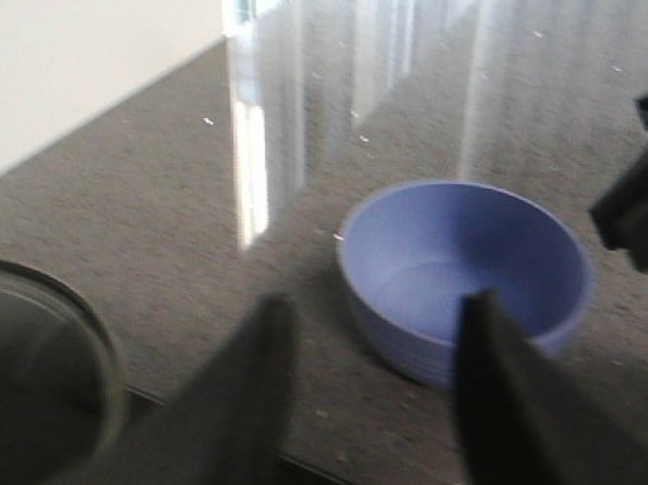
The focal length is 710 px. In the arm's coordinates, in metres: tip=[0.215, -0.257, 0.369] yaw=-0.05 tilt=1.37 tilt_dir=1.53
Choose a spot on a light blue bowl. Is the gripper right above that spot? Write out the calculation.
Light blue bowl: at (425, 243)
Where the gripper would land: below the picture
Gap right in the picture ≈ 0.036 m
Gap up in the picture ≈ 0.290 m
Picture right, in the arm's axes = (cos(yaw), sin(yaw)) = (cos(-0.05), sin(-0.05)) = (0.999, -0.050)
Picture up, in the arm's axes = (-sin(yaw), cos(yaw)) = (0.050, 0.999)
Move = gap right × picture right + gap up × picture up = 0.036 × (0.999, -0.050) + 0.290 × (0.050, 0.999) = (0.050, 0.288) m
New position = tip + move = (0.215, -0.257) + (0.050, 0.288) = (0.265, 0.031) m
Distance to move = √(0.050² + 0.288²) = 0.292 m
Lined up (within 0.02 m)? 0.292 ≥ 0.02, so no
